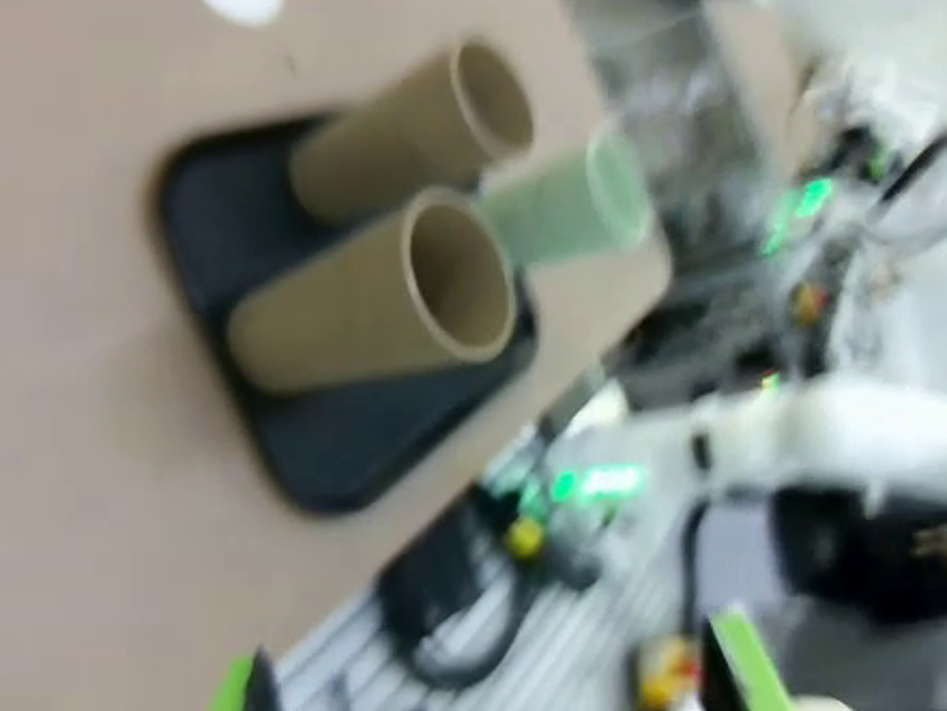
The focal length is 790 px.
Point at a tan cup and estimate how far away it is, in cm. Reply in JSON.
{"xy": [409, 295], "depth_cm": 36.5}
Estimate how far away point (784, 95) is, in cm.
226.1
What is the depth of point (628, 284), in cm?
91.2
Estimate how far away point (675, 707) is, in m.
0.986
